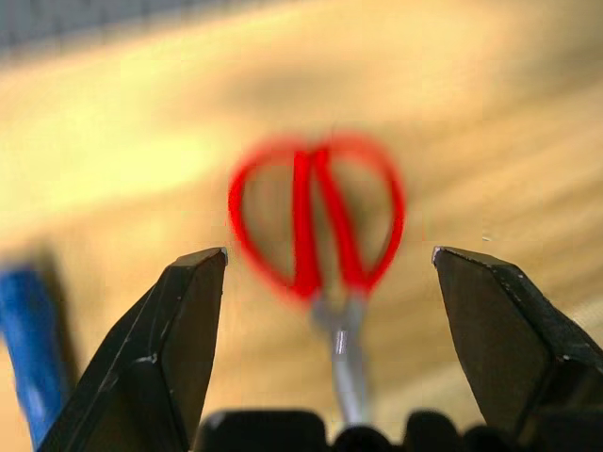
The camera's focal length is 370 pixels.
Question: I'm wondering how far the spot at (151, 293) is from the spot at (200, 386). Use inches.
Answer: 0.9 inches

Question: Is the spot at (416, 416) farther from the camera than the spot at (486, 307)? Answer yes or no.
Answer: no

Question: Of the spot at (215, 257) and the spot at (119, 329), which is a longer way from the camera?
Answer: the spot at (215, 257)

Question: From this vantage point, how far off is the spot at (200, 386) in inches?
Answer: 3.0 inches

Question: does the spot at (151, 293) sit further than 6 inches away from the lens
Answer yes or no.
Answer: no

